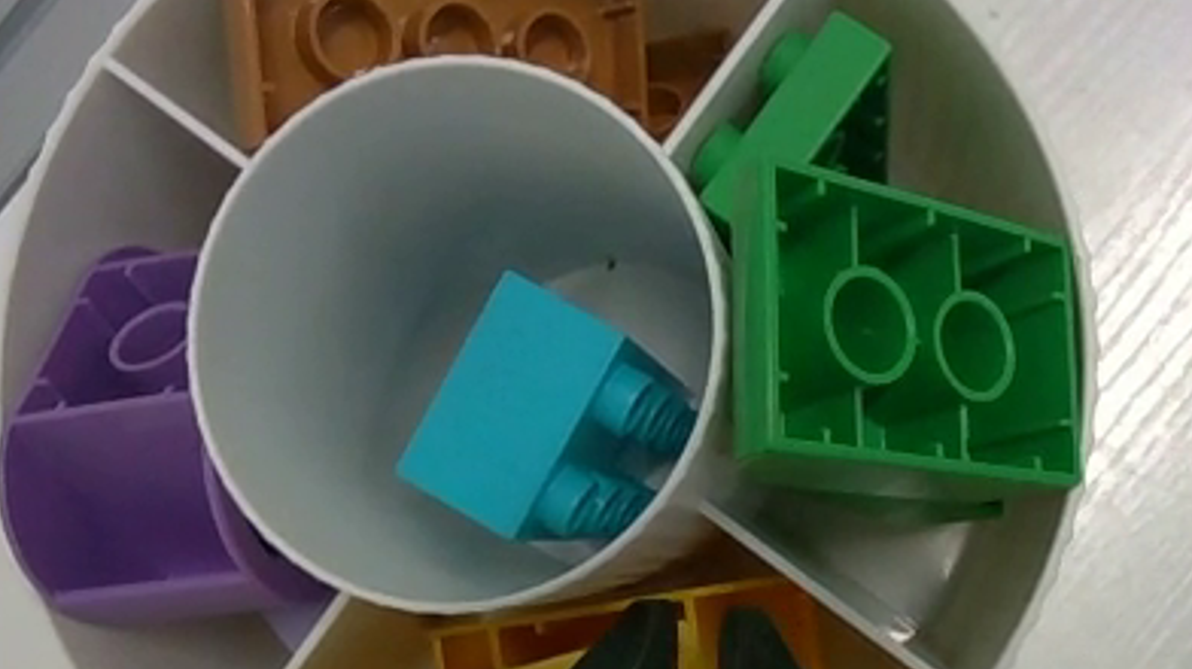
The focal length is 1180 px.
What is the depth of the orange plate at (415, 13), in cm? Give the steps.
Real size ≈ 6.3 cm
Opposite edges: (227, 23), (646, 1)
Size in the image = √((646 - 227)² + (23 - 1)²) = 420 px
Distance from the camera = focal length × real size / size in the image = 1180 × 6.3 / 420 = 17.7 cm
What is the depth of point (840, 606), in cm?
14.5
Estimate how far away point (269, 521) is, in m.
0.130
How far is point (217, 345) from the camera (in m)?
0.133
